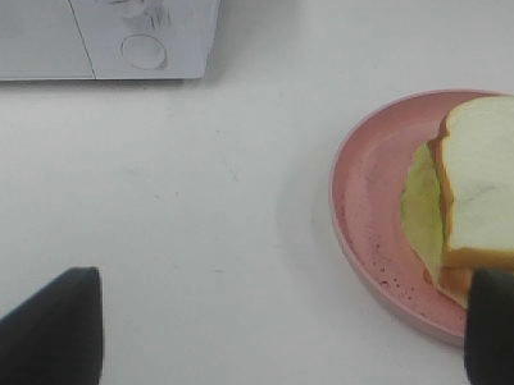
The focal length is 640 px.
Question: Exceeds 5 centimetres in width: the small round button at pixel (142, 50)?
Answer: no

